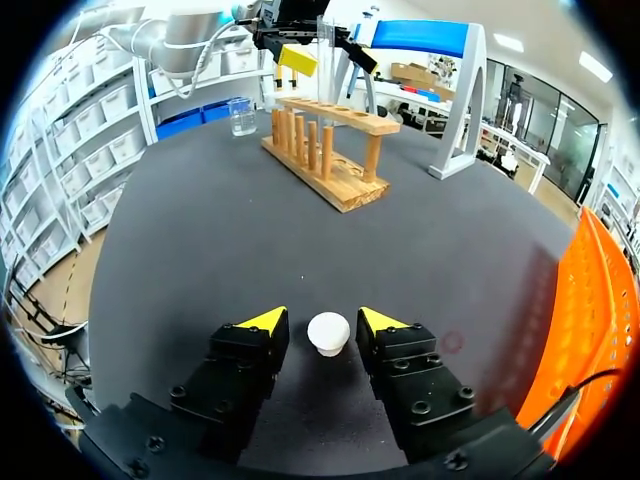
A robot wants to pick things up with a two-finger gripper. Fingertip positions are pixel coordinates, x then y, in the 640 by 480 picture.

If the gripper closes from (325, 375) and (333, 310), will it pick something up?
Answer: Yes

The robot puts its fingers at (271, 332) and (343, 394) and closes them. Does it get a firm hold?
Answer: No

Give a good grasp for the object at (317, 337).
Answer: [[292, 338], [364, 342]]

